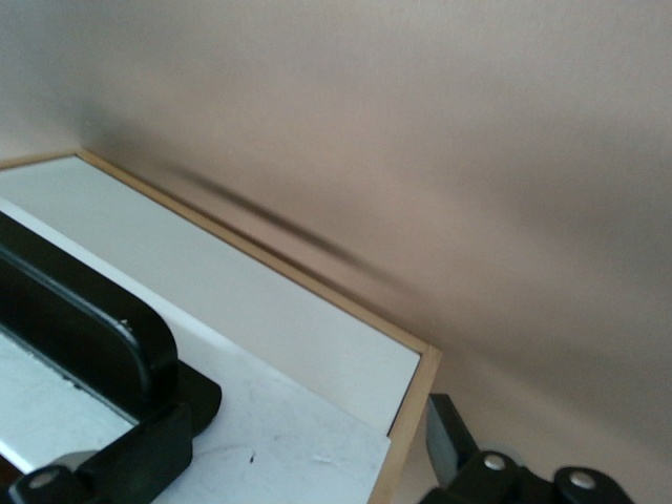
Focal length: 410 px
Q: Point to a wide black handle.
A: column 85, row 327
